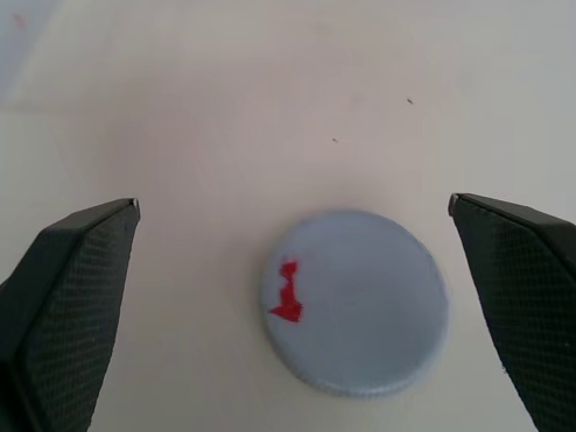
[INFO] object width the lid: 5.0 centimetres.
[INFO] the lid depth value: 12.3 centimetres.
